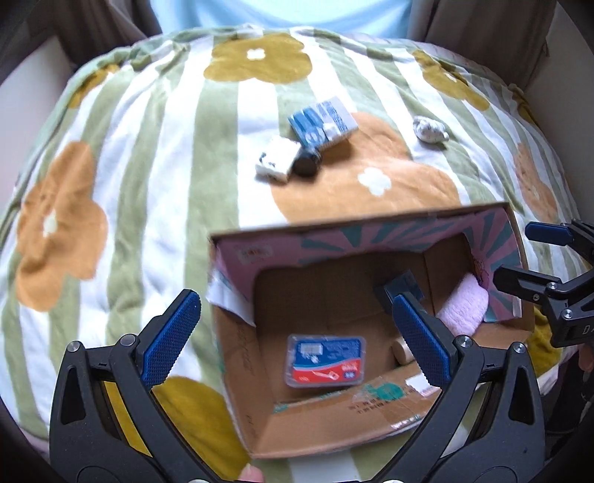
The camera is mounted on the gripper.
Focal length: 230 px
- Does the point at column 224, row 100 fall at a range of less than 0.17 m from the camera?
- No.
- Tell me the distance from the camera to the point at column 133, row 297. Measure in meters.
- Close to 0.209 m.
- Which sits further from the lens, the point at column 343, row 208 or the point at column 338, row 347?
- It would be the point at column 343, row 208.
